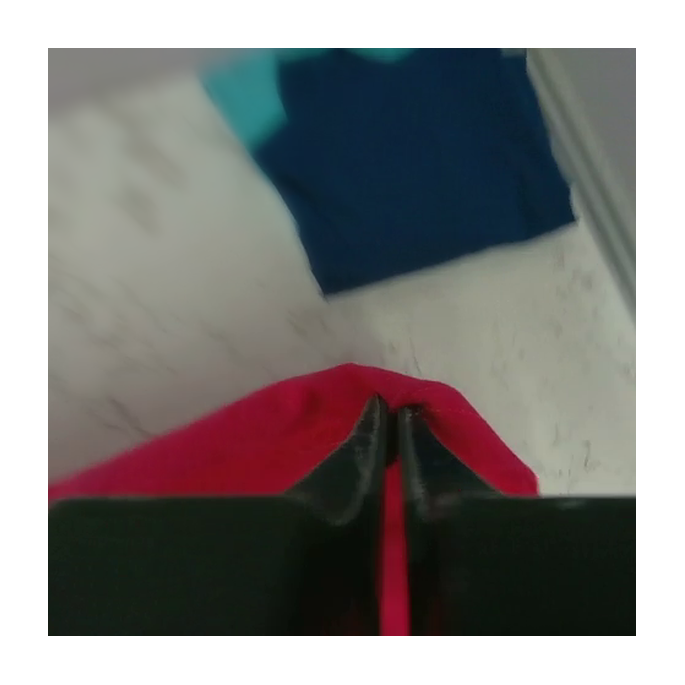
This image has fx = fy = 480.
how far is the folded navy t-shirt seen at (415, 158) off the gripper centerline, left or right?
Close to 1.6 centimetres to the right.
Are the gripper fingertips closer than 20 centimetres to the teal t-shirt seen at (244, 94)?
nope
